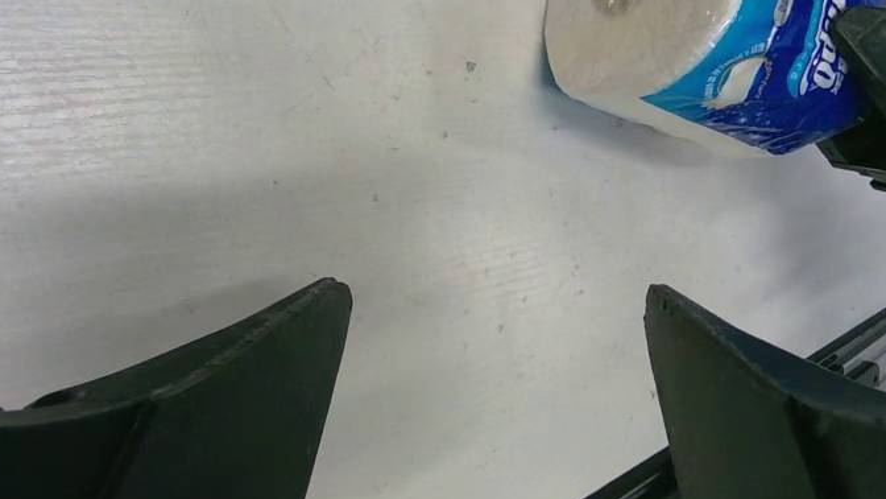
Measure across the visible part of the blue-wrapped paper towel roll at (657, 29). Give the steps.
Real size: about 11.2 cm
Edges: (546, 29), (828, 29)
Size in pixels = 828 - 546 = 282 px
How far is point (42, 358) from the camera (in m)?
0.159
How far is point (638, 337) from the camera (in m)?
0.317
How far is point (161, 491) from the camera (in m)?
0.072
